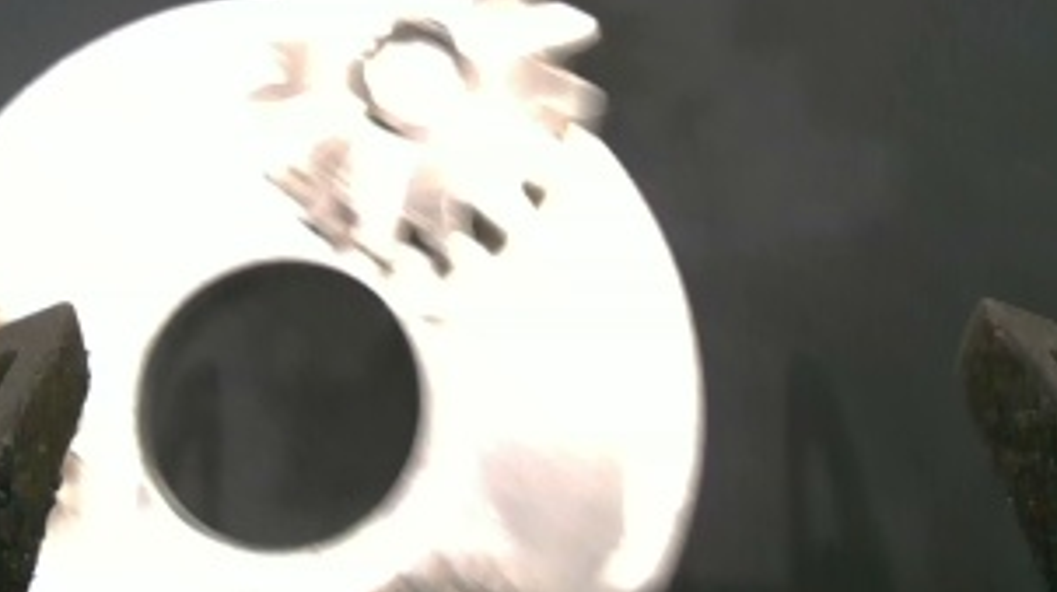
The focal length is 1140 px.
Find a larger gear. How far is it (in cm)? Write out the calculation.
Position in the image: (421, 96)
Opposite edges: (278, 80), (593, 88)
Apparent size = sqrt((593 - 278)**2 + (88 - 80)**2) = 315 px
Real size ~ 4.5 cm
Depth = focal length * real size / apparent size = 1140 * 4.5 / 315 = 16.3 cm
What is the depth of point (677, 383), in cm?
18.6
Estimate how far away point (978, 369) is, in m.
0.126
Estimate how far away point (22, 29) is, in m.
0.200
